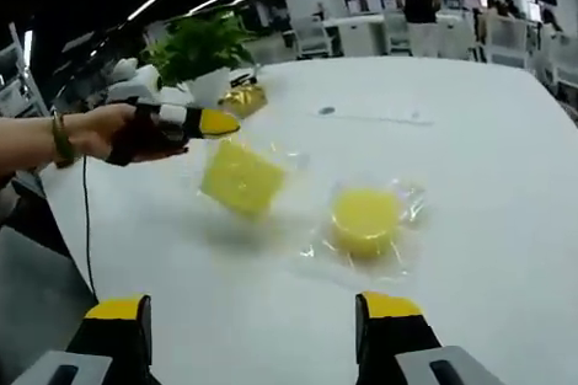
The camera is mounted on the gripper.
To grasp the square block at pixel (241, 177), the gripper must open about 9.5cm.
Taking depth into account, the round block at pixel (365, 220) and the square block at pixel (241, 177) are 15.6cm apart.
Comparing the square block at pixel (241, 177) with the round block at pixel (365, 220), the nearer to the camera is the round block.
